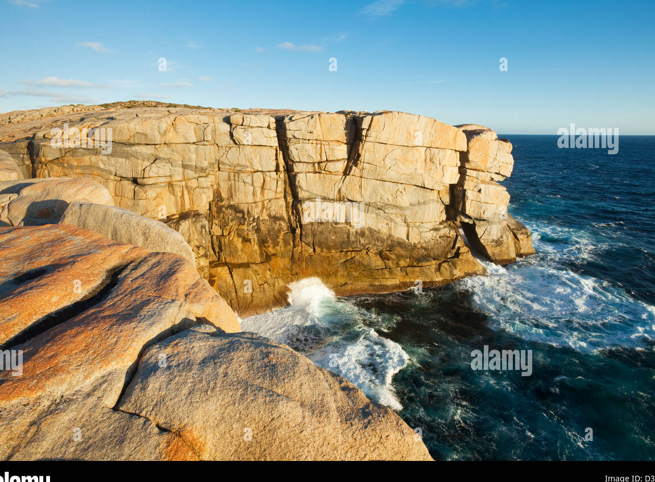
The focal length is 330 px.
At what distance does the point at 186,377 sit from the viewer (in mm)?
7114

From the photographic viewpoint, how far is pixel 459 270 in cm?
2821

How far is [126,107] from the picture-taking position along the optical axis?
34.4 metres

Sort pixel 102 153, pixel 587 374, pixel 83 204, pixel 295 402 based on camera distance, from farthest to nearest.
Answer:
1. pixel 102 153
2. pixel 587 374
3. pixel 83 204
4. pixel 295 402

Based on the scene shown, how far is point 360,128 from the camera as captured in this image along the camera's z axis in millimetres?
25506

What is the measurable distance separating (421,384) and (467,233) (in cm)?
1799

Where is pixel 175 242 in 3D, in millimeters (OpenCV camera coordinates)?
(-5848, 60, 12892)

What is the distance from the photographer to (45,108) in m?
35.5

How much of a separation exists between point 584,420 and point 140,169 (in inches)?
1205

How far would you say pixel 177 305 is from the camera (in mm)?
9155

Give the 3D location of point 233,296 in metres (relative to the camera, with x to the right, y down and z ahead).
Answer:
(-7.06, 4.21, 25.17)

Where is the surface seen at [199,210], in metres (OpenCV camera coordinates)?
(-10.08, -2.43, 26.22)

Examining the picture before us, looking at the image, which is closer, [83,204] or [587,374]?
[83,204]

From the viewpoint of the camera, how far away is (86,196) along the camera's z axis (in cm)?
1651

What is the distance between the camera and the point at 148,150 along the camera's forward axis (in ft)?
81.2

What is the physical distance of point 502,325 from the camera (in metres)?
21.8

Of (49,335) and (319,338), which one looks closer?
(49,335)

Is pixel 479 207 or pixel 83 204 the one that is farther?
pixel 479 207

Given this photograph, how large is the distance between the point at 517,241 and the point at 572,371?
15862 millimetres

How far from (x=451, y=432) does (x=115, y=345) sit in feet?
46.3

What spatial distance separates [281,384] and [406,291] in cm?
2106

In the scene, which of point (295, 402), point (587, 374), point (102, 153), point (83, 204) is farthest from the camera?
point (102, 153)

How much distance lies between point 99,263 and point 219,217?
652 inches
